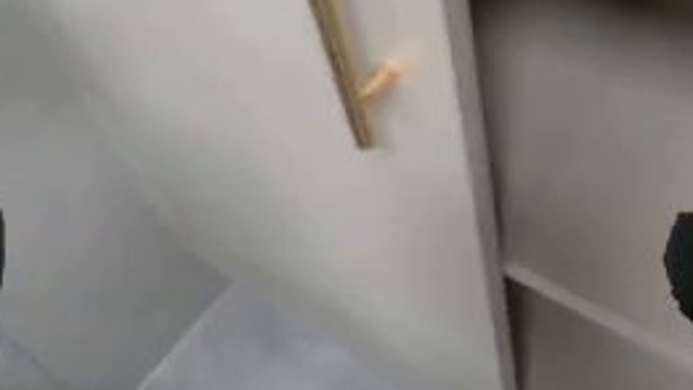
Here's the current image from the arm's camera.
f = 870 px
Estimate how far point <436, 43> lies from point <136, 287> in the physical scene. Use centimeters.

Roughly 65 centimeters.

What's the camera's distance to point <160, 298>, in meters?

Looks like 0.97 meters.

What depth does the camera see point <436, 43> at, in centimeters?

Looks like 36 centimeters.

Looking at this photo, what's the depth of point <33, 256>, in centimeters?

81 centimeters from the camera.

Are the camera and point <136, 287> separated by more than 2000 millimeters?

no

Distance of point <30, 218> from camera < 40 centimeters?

no

